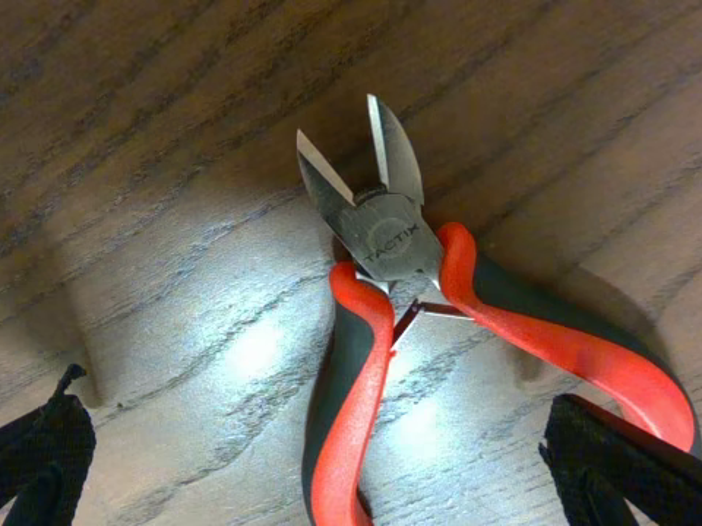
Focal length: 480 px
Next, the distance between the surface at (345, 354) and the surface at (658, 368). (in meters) 0.059
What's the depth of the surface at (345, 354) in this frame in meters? 0.086
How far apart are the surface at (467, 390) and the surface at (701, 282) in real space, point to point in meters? 0.051
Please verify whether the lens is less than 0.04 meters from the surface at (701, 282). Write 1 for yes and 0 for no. 0
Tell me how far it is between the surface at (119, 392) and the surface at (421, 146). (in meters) 0.079
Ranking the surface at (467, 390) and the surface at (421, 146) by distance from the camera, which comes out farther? surface at (467, 390)
